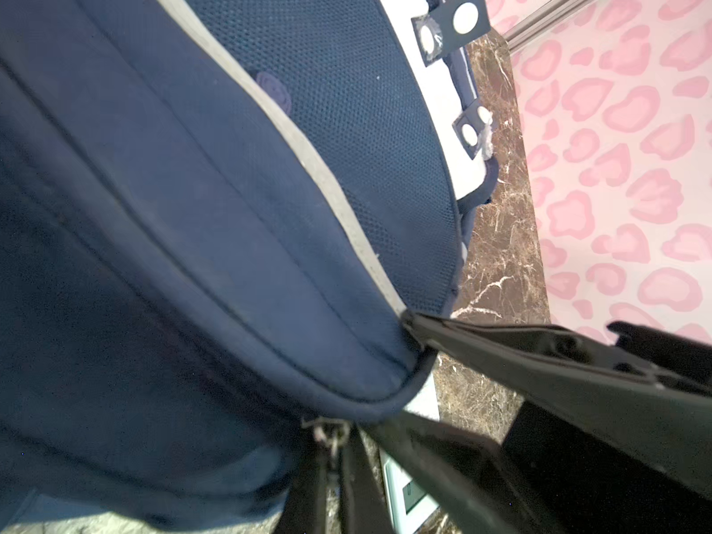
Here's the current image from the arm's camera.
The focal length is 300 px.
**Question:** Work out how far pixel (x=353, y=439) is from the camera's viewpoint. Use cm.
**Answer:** 8.1

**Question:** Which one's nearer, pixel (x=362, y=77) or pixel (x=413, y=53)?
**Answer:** pixel (x=362, y=77)

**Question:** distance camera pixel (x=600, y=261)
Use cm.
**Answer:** 62.1

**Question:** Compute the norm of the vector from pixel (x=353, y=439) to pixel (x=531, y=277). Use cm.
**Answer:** 59.7

